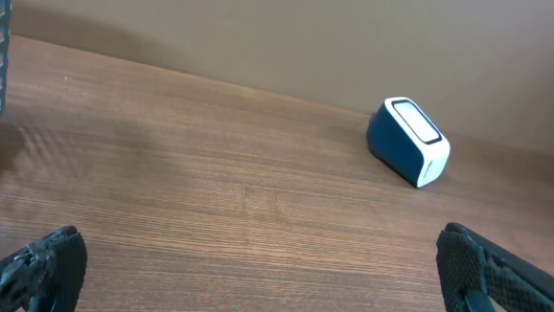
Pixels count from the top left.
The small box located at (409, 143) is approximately 13.0 cm in width.
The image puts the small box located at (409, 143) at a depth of 48.6 cm.
